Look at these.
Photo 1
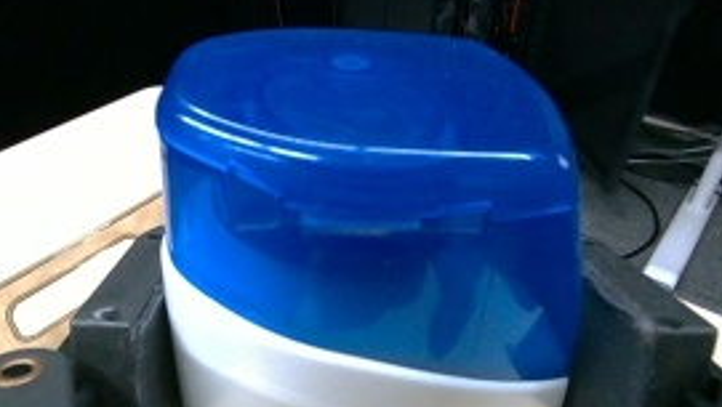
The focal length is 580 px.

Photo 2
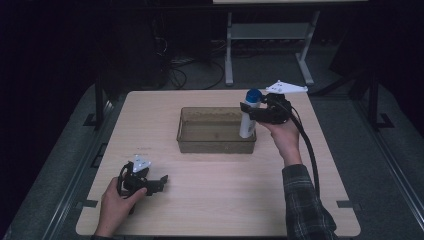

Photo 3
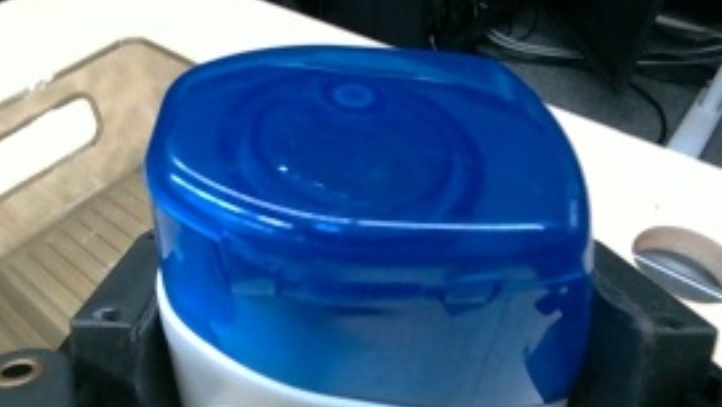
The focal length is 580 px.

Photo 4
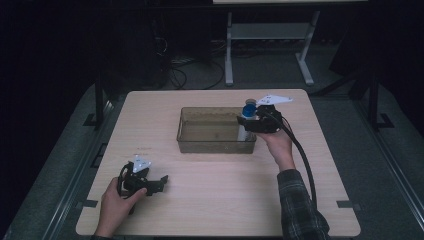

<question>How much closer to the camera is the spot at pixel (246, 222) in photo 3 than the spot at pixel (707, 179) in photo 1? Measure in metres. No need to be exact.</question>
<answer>1.4</answer>
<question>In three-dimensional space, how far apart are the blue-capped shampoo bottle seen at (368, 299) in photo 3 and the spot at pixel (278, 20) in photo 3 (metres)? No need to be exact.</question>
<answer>0.4</answer>
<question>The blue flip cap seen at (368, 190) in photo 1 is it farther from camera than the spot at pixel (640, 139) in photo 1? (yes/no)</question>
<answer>no</answer>
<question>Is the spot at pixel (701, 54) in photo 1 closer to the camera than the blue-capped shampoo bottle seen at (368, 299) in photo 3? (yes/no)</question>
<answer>no</answer>
